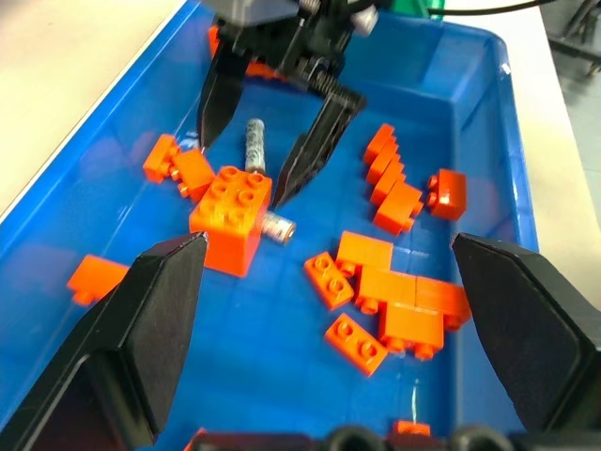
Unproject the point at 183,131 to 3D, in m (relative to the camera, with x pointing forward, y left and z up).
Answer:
(0.251, 0.080, 0.066)

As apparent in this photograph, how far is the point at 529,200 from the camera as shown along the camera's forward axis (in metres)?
0.178

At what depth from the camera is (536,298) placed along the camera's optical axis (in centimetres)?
6.6

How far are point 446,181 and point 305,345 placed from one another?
13.3 cm

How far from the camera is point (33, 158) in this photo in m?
0.230

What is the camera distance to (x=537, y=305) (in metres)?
0.065

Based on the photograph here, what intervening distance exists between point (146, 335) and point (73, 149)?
14.2 cm

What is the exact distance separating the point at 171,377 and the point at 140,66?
0.187 meters

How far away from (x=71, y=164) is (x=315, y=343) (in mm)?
141

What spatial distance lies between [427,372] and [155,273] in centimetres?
15.2

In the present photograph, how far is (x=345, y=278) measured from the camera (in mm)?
201

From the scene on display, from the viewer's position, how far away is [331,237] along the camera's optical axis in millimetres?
217

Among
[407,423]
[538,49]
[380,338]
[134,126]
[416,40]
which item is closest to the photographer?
[407,423]

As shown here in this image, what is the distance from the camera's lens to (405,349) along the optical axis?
0.602ft

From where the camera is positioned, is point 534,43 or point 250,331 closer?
point 250,331

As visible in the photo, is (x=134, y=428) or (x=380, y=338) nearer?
(x=134, y=428)

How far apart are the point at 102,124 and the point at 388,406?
0.626 feet

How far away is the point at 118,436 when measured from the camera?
6.2 centimetres

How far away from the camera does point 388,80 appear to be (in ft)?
0.970

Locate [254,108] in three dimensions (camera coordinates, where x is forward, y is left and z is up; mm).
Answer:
(270, 34, 87)

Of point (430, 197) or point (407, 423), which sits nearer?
point (407, 423)

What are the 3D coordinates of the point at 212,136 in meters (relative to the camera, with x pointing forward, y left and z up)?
(0.243, 0.058, 0.060)

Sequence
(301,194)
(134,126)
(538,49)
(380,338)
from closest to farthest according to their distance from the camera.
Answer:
(380,338) < (134,126) < (301,194) < (538,49)
